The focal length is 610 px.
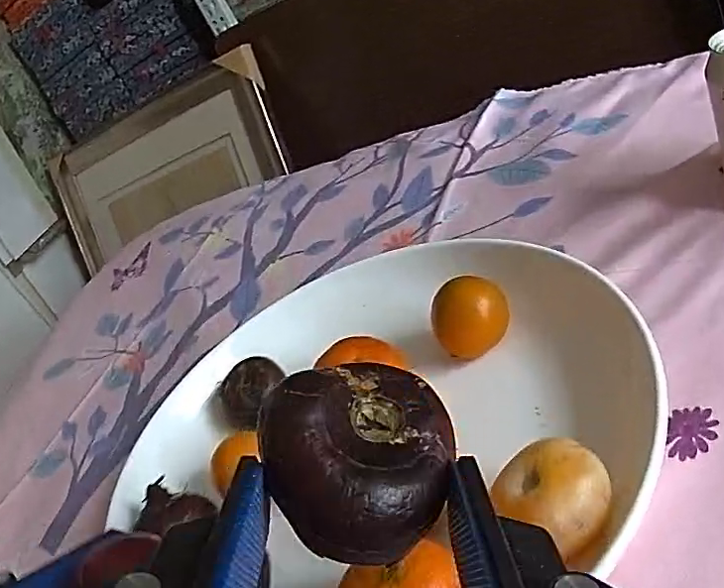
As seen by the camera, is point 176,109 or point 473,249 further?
point 176,109

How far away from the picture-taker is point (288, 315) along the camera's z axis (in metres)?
0.35

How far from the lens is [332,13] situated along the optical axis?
1066mm

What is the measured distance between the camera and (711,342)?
23.5cm

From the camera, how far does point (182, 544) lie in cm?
9.2

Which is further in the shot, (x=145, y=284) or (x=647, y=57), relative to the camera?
(x=647, y=57)

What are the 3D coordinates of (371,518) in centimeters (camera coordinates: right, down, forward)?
(0.2, 4.1, 10.7)

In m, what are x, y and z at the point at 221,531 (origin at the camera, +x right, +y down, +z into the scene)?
(-0.023, 0.039, 0.094)

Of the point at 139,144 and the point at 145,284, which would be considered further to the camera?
the point at 139,144

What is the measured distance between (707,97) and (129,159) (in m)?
1.22

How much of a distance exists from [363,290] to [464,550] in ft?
0.82

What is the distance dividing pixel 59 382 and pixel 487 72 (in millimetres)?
876

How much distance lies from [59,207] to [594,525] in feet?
5.24

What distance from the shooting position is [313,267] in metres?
0.45

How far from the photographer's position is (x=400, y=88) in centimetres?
110.3

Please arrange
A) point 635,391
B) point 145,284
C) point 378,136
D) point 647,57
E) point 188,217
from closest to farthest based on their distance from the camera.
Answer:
point 635,391, point 145,284, point 188,217, point 647,57, point 378,136

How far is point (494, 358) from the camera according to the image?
0.931 feet

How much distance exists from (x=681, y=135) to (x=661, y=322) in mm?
180

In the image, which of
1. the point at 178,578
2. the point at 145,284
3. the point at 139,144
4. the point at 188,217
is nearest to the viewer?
the point at 178,578

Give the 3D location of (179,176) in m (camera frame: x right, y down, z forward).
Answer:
(-0.398, -0.260, 1.279)

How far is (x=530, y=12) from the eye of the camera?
95.4 cm

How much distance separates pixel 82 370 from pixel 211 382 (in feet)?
0.74

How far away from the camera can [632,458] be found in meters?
0.18
